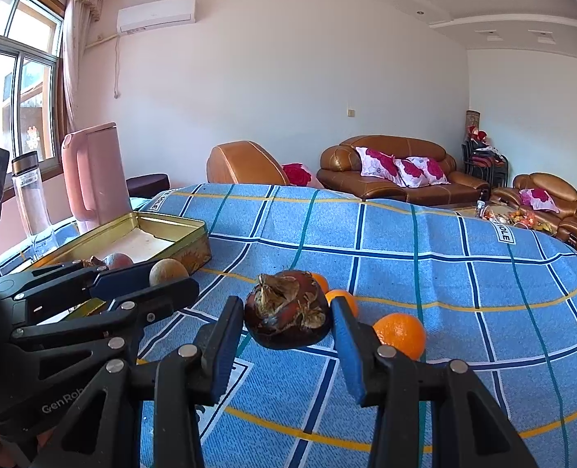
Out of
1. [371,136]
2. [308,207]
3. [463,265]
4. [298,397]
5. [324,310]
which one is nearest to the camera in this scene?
[324,310]

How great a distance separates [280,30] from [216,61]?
2.541 feet

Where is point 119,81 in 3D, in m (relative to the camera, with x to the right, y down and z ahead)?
(-1.660, -1.525, 1.720)

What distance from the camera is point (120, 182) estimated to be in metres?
0.427

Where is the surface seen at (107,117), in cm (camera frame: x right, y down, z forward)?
(-180.5, -118.3, 182.1)

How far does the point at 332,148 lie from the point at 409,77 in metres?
1.694

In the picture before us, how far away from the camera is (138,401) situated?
58 mm

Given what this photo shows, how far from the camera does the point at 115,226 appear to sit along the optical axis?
0.370 m

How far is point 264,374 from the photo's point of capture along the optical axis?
0.176 m

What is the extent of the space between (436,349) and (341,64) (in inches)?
119.72

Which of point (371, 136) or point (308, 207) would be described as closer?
point (308, 207)

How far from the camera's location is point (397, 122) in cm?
284.5

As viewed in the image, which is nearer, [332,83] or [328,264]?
[328,264]

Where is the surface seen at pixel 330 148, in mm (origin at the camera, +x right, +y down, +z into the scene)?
(467, -965, 2683)

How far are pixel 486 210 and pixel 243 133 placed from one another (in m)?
2.277

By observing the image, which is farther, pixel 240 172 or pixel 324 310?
pixel 240 172

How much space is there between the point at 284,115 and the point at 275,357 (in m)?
2.619

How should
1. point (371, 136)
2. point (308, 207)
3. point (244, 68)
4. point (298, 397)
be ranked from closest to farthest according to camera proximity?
point (298, 397) → point (308, 207) → point (244, 68) → point (371, 136)

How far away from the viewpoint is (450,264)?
0.274 metres

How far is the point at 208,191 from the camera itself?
0.456 m

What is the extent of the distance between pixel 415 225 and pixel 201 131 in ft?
7.895

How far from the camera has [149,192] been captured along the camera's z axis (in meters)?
1.818

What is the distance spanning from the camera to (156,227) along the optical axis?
1.295 ft
